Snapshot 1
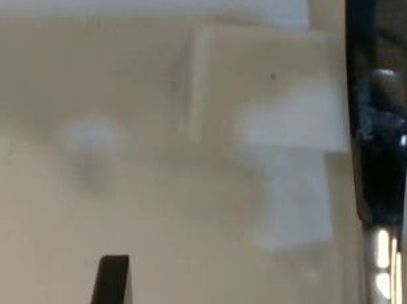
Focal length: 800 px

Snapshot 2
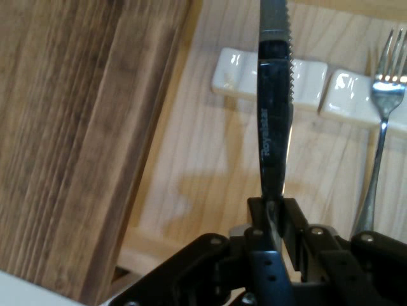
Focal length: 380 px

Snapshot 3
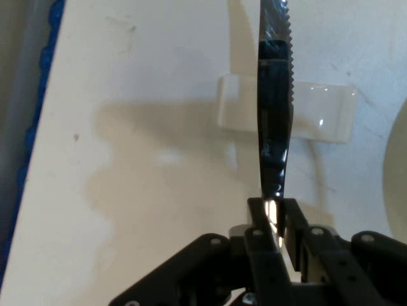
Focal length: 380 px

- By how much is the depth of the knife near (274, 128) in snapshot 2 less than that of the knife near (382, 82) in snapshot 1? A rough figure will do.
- 33mm
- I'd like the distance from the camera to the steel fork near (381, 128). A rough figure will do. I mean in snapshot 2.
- 350mm
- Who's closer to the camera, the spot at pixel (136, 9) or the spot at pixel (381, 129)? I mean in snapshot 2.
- the spot at pixel (136, 9)
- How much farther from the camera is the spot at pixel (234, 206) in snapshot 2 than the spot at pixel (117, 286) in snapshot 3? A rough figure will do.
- 126mm
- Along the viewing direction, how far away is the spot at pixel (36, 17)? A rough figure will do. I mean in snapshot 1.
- 225mm
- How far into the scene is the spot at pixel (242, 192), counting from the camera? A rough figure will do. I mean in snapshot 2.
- 385mm
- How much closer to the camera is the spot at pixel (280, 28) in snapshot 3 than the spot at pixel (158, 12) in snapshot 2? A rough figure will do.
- 127mm
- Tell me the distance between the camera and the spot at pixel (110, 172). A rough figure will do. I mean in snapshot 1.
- 231mm
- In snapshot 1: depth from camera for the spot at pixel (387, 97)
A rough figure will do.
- 205mm
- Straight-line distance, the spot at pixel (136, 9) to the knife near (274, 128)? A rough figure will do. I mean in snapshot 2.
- 186mm
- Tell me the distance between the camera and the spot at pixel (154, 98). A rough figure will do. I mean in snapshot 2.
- 296mm
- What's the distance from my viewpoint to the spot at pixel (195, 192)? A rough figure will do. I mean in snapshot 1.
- 230mm
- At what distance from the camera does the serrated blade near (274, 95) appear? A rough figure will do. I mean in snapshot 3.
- 173mm
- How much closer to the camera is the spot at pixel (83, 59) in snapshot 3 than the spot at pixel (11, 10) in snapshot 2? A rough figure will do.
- 89mm
